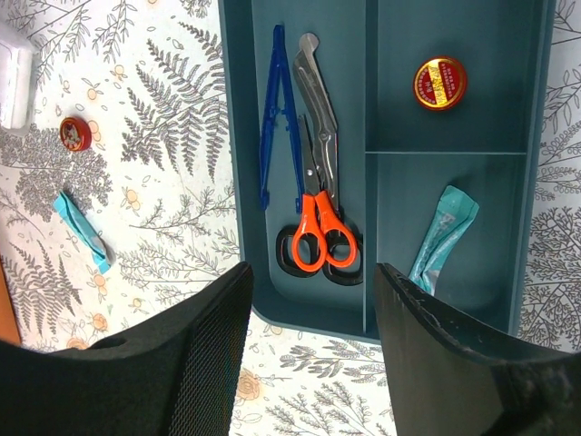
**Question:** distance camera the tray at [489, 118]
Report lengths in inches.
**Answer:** The depth is 7.4 inches.

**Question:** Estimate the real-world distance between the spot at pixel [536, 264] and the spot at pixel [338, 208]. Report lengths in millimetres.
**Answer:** approx 111 millimetres

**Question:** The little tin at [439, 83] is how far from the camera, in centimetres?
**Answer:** Somewhere near 18.9 centimetres.

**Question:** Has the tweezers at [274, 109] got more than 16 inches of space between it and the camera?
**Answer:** No

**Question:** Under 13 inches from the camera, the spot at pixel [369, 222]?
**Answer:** Yes

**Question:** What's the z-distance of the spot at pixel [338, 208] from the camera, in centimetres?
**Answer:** I'd estimate 23.2 centimetres.

